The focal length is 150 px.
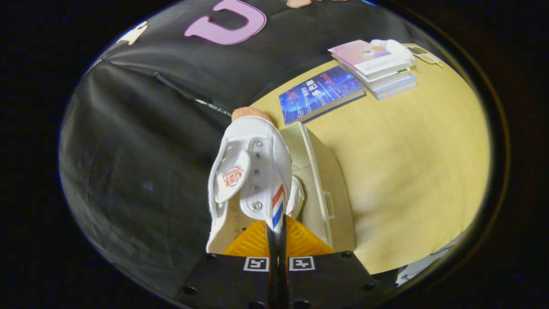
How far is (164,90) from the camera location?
1.710ft

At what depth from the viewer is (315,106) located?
1.245 ft

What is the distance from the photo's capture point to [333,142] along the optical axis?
344 millimetres

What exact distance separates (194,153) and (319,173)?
1.937ft

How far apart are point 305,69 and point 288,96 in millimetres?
287

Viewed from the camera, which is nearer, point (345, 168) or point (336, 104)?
point (345, 168)

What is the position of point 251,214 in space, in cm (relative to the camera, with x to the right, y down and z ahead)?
(-2.0, 5.9, 11.5)

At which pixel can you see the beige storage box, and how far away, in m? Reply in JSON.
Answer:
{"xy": [322, 173], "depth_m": 0.179}

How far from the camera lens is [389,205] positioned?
20.6 cm

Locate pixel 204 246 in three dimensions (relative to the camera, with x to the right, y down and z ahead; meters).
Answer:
(-0.304, 0.440, 0.456)

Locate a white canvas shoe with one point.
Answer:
(250, 173)

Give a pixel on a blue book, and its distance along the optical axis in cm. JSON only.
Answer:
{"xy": [319, 93], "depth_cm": 38.9}

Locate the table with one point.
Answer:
[414,165]

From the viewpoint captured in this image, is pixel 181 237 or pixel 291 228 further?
pixel 181 237

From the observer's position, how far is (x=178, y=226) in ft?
1.385

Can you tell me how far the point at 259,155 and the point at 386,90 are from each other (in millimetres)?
378

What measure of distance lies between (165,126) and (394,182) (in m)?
0.810

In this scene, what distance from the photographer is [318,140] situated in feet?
0.769

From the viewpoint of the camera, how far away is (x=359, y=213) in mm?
240

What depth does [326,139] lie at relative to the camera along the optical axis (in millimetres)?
361

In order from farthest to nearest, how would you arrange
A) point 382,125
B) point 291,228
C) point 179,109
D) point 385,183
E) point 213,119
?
point 213,119 > point 179,109 > point 382,125 > point 385,183 > point 291,228
